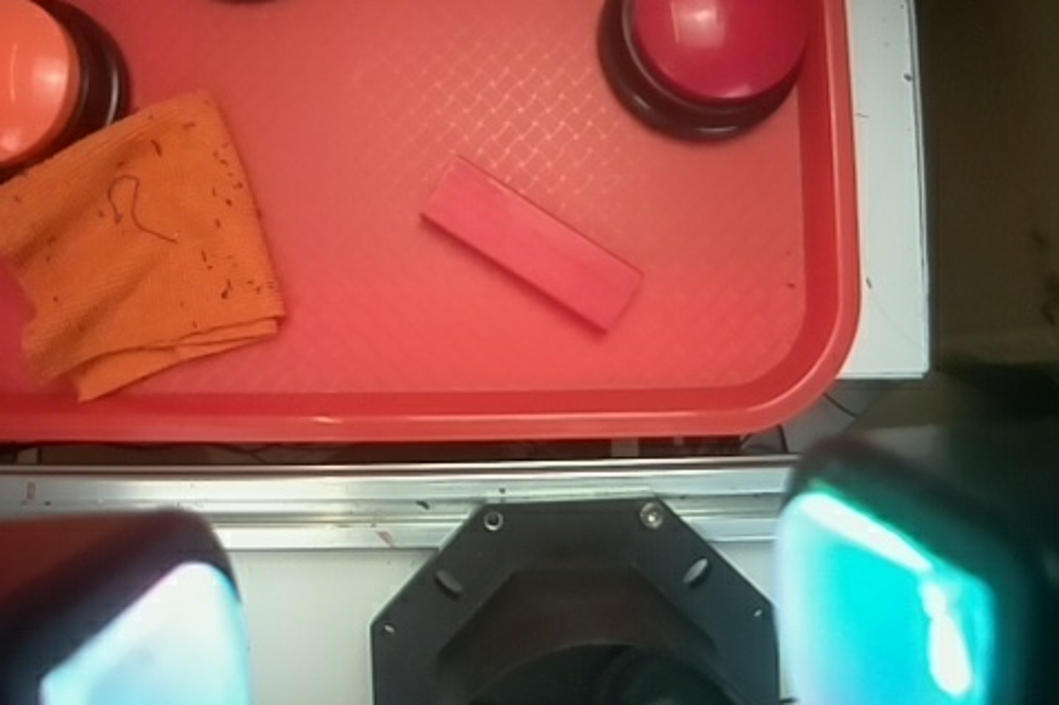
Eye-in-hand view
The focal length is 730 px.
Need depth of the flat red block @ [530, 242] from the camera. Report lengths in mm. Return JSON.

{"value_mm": 292}

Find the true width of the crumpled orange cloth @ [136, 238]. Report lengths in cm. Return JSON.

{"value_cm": 10}

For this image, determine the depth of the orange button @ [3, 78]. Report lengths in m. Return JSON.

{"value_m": 0.26}

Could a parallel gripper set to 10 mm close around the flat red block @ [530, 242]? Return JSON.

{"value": false}

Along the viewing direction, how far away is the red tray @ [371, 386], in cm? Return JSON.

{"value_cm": 30}

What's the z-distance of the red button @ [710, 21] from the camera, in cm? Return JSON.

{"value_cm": 27}

